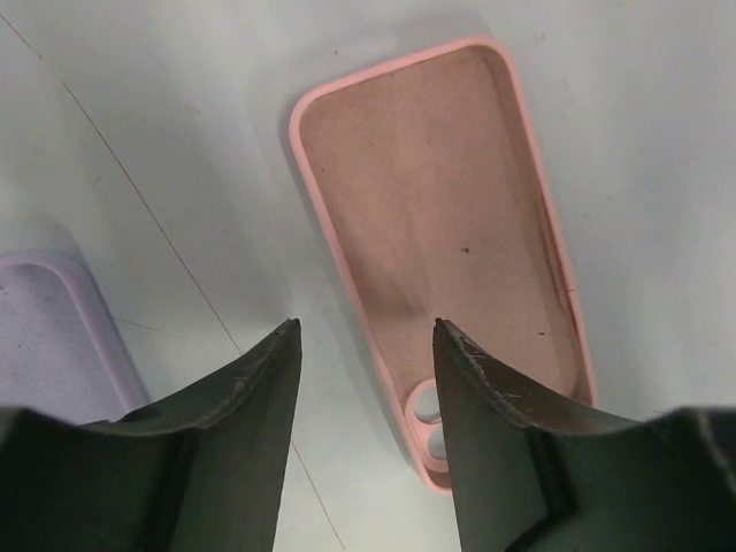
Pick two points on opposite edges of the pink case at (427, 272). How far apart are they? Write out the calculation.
Real size ≈ 7.9 cm
Edges: (351, 302), (557, 224)
Size in pixels = √((557 − 351)² + (302 − 224)²) = 220 px
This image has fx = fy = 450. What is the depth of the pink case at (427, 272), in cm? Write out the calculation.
Distance from the camera = focal length × real size / size in pixels = 450 × 7.9 / 220 = 16.2 cm
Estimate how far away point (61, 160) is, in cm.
13.2
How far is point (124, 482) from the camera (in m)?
0.049
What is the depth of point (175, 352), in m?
0.149
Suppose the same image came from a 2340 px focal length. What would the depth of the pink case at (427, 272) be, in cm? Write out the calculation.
Distance from the camera = focal length × real size / size in pixels = 2340 × 7.9 / 220 = 84.0 cm
